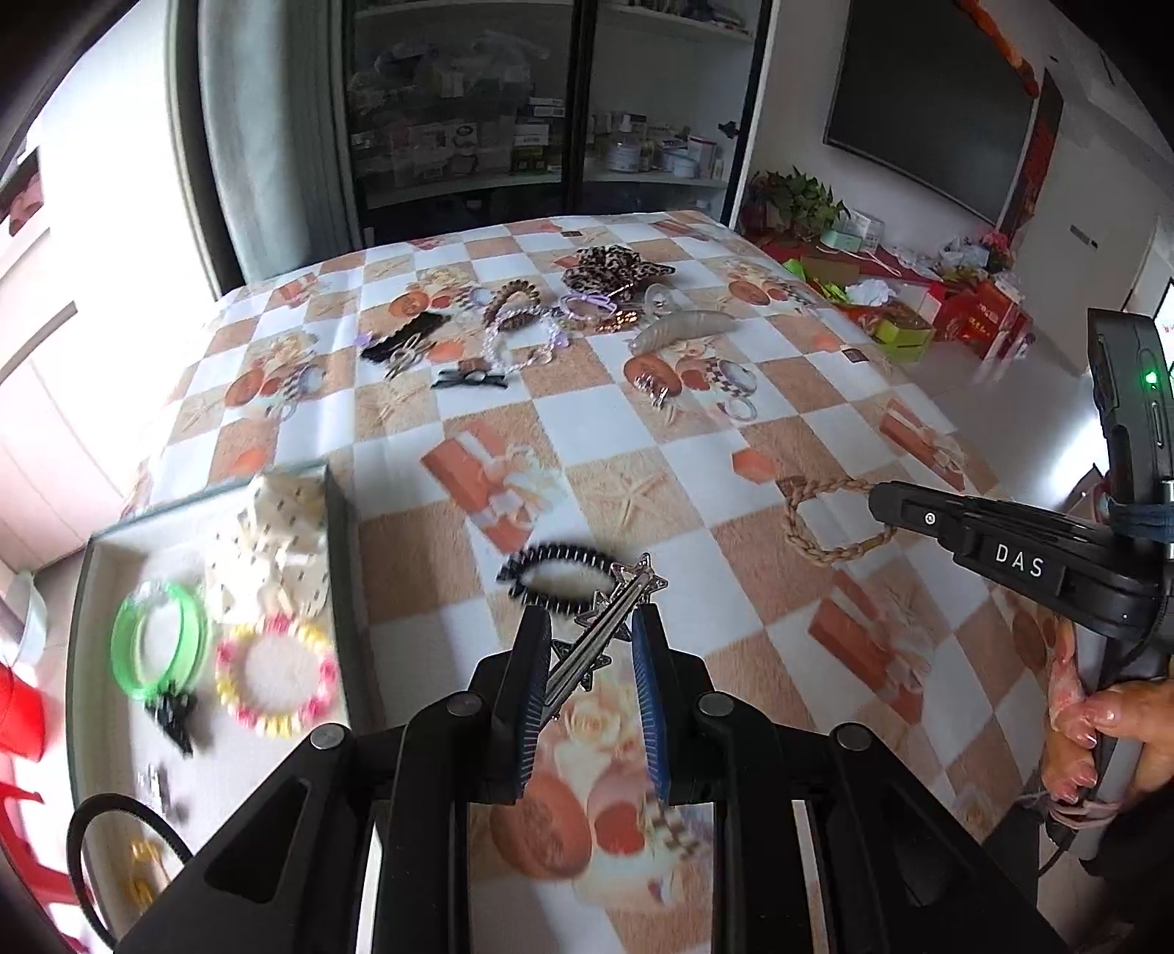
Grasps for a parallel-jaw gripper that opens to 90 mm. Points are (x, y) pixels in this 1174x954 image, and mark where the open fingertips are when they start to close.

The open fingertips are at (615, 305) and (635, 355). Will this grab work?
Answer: No

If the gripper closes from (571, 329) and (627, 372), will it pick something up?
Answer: No

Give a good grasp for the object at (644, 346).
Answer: [[637, 305], [694, 343]]

